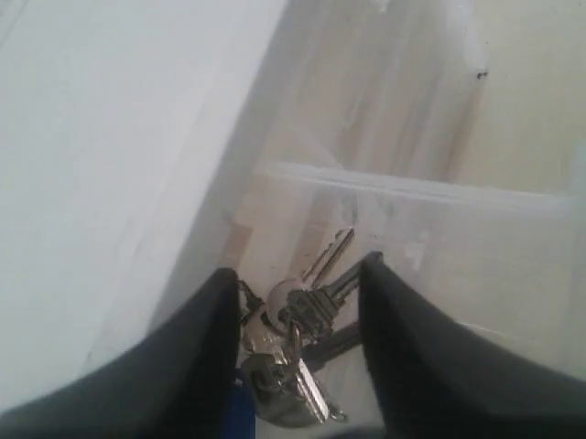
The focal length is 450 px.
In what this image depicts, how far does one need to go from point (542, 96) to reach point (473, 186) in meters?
0.084

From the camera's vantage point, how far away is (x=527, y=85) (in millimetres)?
349

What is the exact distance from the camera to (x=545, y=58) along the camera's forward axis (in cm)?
35.0

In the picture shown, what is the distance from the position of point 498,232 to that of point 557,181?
0.052 metres

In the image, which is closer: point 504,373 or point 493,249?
point 504,373

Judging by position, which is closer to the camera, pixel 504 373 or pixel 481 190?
pixel 504 373

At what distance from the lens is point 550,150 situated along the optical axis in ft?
1.058

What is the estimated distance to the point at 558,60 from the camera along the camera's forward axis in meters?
0.344

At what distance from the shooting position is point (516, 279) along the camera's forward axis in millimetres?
303

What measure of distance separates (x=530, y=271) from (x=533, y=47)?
0.180 m

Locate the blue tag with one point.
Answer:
(240, 416)

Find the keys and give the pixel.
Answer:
(301, 312)

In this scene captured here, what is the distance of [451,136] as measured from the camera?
0.363 meters

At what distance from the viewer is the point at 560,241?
0.975 ft

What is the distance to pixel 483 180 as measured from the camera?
13.30 inches

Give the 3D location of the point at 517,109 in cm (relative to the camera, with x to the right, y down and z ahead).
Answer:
(17.2, -6.8, 34.6)

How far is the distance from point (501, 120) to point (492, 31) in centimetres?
8.7

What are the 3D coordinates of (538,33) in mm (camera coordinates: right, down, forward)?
(196, -131, 360)
